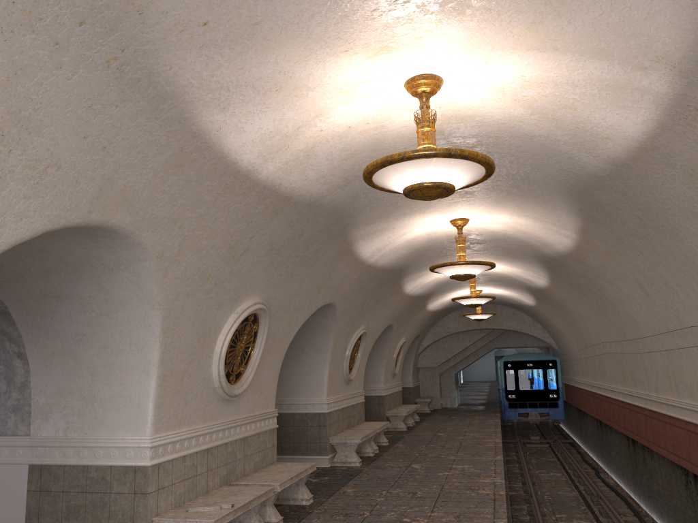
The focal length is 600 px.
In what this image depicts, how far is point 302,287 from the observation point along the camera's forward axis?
8.40 m

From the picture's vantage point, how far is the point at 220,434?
692 cm

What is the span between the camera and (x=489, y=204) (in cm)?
841

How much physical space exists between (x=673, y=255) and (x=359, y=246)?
13.7 feet

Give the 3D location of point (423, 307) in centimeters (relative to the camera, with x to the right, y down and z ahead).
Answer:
(221, 136, 1792)

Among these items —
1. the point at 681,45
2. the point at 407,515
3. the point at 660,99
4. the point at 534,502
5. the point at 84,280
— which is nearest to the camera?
the point at 681,45

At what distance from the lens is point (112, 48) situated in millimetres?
3251

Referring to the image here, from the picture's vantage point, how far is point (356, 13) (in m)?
3.76

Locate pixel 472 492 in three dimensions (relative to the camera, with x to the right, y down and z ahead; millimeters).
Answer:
(1746, 3285, 8580)

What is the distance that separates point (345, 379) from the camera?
1267 centimetres

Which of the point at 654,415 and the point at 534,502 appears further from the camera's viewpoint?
the point at 534,502

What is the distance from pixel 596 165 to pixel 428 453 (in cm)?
826

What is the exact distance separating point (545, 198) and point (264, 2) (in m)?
5.00

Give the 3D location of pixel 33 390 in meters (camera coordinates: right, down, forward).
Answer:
(-3.07, 1.26, 5.88)

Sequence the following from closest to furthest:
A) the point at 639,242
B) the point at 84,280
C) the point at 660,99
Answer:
the point at 660,99 → the point at 84,280 → the point at 639,242

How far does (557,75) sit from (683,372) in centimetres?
549

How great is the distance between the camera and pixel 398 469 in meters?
10.6

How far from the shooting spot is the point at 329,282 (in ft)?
30.4

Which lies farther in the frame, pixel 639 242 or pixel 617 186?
pixel 639 242

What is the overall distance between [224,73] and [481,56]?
1.82 meters

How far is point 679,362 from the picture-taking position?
8.11 metres

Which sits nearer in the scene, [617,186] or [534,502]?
[617,186]

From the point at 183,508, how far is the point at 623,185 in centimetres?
528
